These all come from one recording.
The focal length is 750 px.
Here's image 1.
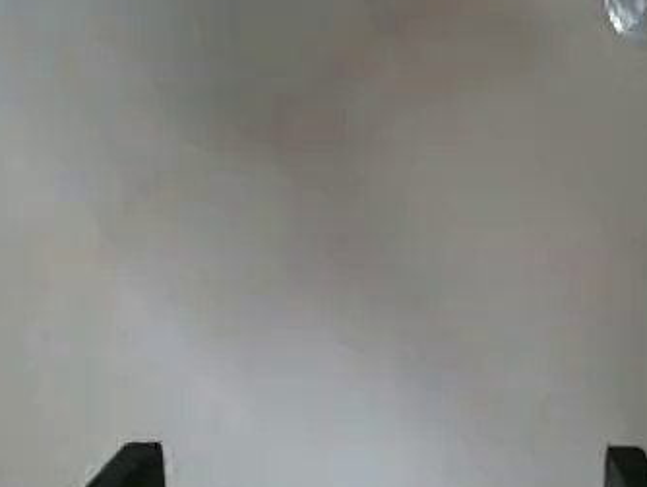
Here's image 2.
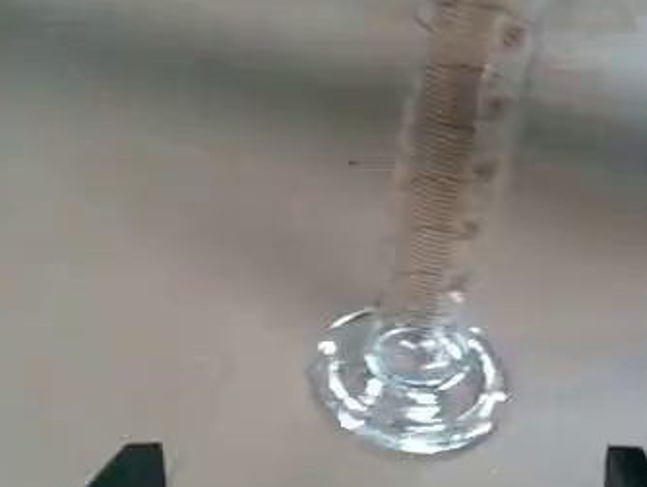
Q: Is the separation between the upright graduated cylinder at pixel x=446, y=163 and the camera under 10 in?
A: Yes
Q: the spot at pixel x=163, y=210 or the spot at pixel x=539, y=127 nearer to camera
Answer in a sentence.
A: From the camera's viewpoint, the closer of the spot at pixel x=163, y=210 and the spot at pixel x=539, y=127 is the spot at pixel x=163, y=210.
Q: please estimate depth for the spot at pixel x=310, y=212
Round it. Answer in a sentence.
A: The spot at pixel x=310, y=212 is at a depth of 12 in.
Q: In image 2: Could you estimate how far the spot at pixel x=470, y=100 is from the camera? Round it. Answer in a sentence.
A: From where the picture was taken, the spot at pixel x=470, y=100 is about 7 in away.
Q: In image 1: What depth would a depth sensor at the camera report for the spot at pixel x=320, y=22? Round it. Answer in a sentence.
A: The range from the camera to the spot at pixel x=320, y=22 is 16 in.
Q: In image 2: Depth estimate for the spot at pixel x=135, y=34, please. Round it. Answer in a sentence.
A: From the lens, the spot at pixel x=135, y=34 is about 18 in away.
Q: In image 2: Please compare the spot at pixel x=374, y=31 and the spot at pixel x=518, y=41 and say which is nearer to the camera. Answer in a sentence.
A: Looking at the spot at pixel x=374, y=31 and the spot at pixel x=518, y=41, the camera sits closer to the spot at pixel x=518, y=41.
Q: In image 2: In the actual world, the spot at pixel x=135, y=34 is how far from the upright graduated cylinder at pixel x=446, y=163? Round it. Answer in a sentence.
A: The real-world distance between the spot at pixel x=135, y=34 and the upright graduated cylinder at pixel x=446, y=163 is approximately 12 in.
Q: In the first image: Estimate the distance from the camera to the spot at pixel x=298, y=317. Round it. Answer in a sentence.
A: In camera coordinates, the spot at pixel x=298, y=317 has a depth of 17 in.
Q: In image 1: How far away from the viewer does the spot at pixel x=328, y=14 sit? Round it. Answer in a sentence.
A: The distance between the camera and the spot at pixel x=328, y=14 comes out to 16 in.
